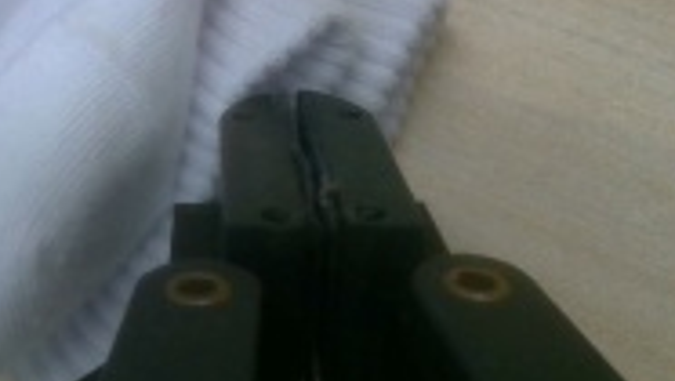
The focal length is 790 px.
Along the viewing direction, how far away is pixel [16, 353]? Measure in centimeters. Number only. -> 9.7
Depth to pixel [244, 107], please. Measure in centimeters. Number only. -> 9.5
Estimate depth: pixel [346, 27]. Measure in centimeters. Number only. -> 10.0
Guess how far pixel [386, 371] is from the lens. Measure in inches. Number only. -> 3.1
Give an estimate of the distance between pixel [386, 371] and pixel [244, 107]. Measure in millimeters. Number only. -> 36
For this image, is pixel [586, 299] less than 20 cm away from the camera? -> Yes
